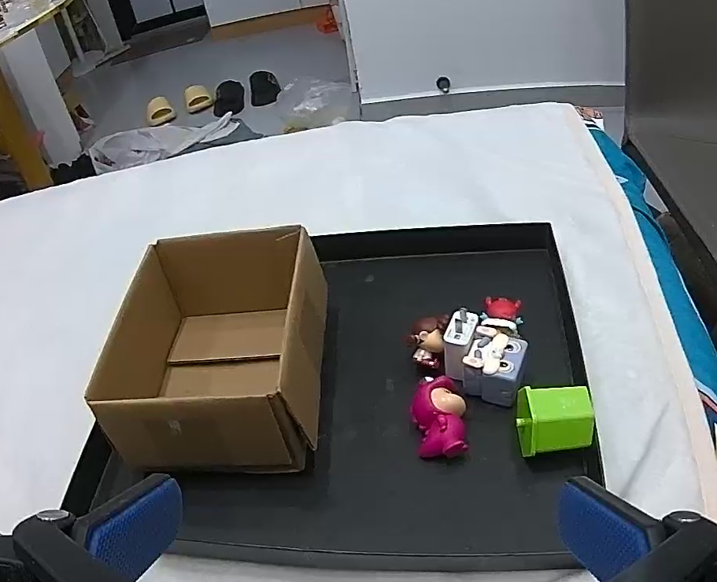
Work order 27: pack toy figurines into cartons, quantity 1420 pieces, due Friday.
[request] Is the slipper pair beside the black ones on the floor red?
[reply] No, that pair is yellow.
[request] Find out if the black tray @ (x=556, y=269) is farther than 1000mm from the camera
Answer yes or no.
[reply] no
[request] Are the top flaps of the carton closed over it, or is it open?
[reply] It's open at the top.
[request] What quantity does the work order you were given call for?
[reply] 1420 pieces
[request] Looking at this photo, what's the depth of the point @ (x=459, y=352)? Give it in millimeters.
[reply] roughly 450mm
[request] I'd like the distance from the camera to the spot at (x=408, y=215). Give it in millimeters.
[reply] roughly 660mm
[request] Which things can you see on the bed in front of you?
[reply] A tray, a cardboard box, small figurines and a green container.
